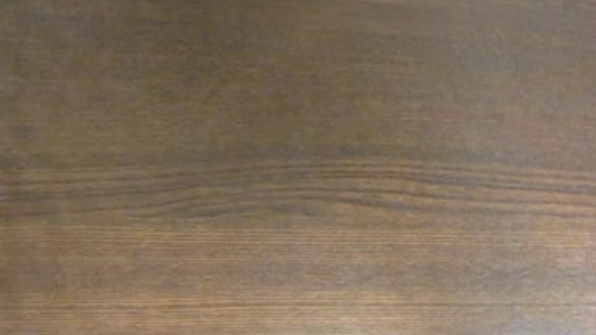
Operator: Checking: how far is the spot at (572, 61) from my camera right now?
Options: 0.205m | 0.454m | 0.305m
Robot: 0.454m
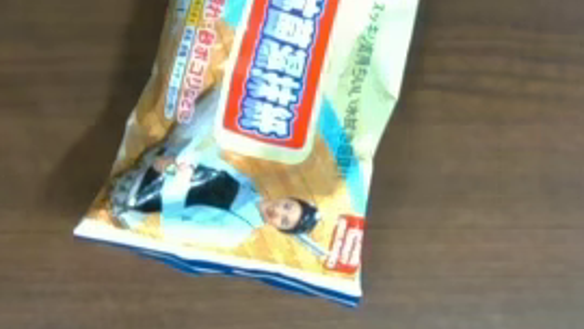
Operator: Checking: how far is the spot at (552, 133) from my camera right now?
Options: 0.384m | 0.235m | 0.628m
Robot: 0.384m
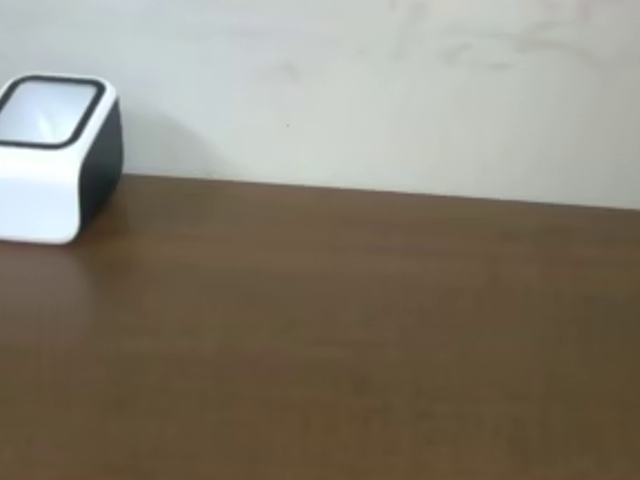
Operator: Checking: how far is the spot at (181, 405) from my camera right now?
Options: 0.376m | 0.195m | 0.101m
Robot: 0.376m
